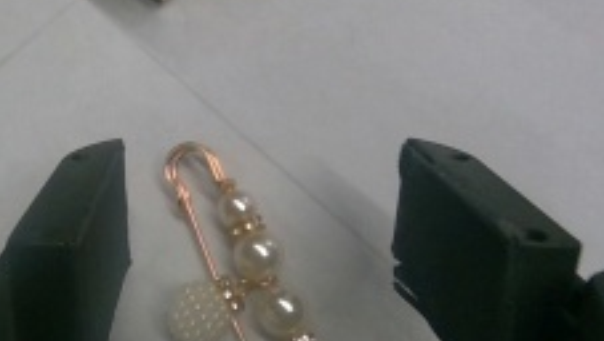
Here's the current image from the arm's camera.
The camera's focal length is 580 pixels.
Q1. Distance of the spot at pixel [392, 321] from the lens?
a) 7.4 centimeters
b) 31.6 centimeters
c) 19.4 centimeters
d) 12.0 centimeters
A1. d) 12.0 centimeters

Q2. Distance of the spot at pixel [384, 46] from the lens?
a) 24.3 centimeters
b) 13.5 centimeters
A2. b) 13.5 centimeters

Q3. Distance of the spot at pixel [232, 337] from the lens?
a) 11.2 centimeters
b) 5.1 centimeters
c) 3.4 centimeters
d) 7.5 centimeters
A3. a) 11.2 centimeters

Q4. Distance of the spot at pixel [190, 70] from the lens?
a) 26.5 centimeters
b) 12.5 centimeters
A4. b) 12.5 centimeters

Q5. Distance of the spot at pixel [594, 121] from the lens?
a) 14.0 centimeters
b) 7.8 centimeters
c) 25.1 centimeters
d) 45.1 centimeters
A5. a) 14.0 centimeters

Q6. Distance of the spot at pixel [341, 83] from the lens?
a) 3.7 centimeters
b) 13.1 centimeters
c) 6.9 centimeters
d) 1.9 centimeters
A6. b) 13.1 centimeters

